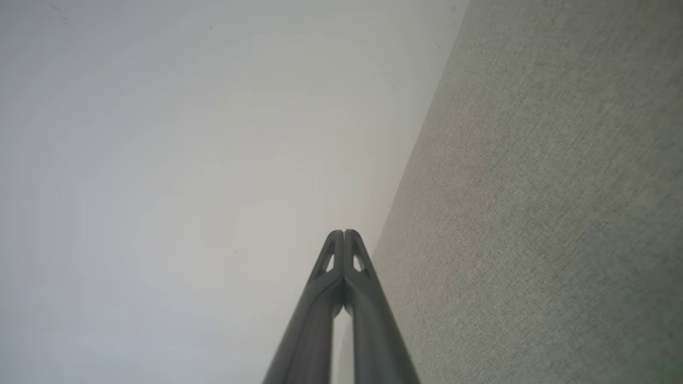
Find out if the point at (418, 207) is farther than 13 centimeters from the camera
yes
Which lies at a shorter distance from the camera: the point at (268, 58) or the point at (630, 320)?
the point at (630, 320)
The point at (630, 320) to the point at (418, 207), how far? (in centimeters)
21.9 centimeters
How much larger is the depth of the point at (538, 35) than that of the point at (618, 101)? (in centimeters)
5.6 centimeters
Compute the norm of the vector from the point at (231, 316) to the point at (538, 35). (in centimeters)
86.4 centimeters
